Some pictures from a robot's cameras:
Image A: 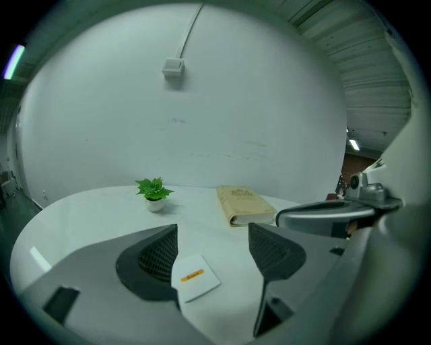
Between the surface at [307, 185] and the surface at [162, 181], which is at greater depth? the surface at [307, 185]
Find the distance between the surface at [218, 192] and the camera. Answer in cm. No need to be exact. 46 centimeters
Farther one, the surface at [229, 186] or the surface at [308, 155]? the surface at [308, 155]
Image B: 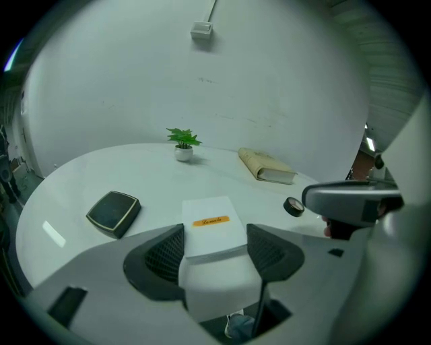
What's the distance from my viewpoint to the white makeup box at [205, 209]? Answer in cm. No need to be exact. 11 centimeters
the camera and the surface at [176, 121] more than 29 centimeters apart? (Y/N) Y
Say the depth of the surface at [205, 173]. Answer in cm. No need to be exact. 29 centimeters
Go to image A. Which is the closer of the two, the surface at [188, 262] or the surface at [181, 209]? the surface at [188, 262]
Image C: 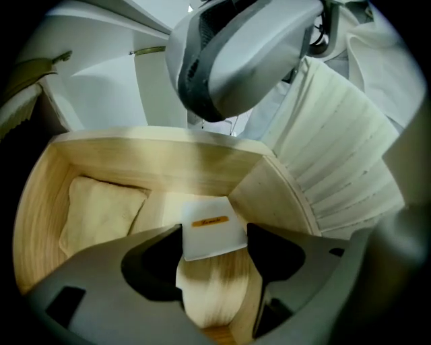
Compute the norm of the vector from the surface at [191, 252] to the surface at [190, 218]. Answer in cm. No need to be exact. 3 centimeters
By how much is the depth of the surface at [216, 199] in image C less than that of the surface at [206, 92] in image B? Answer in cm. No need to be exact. 29 centimeters
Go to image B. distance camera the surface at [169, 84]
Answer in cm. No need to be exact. 37 centimeters
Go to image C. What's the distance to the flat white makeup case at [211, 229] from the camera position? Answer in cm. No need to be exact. 9 centimeters
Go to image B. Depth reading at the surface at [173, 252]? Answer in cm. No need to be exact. 7 centimeters
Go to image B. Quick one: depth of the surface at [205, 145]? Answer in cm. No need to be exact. 54 centimeters
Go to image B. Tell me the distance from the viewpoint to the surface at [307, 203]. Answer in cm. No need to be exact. 9 centimeters
